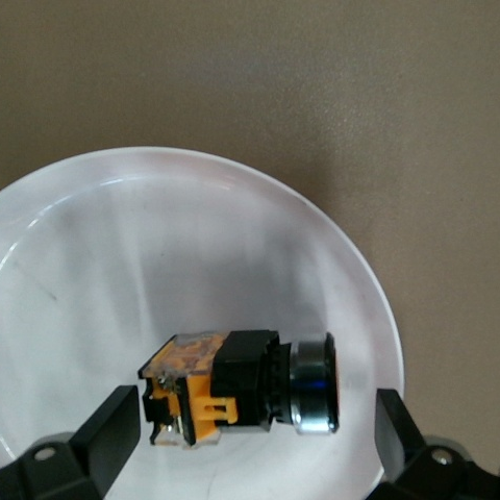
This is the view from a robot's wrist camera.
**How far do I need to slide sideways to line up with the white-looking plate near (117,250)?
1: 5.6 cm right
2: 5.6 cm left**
2

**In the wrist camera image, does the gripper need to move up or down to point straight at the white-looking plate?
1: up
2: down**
1

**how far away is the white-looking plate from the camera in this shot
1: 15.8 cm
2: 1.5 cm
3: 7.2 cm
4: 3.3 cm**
1

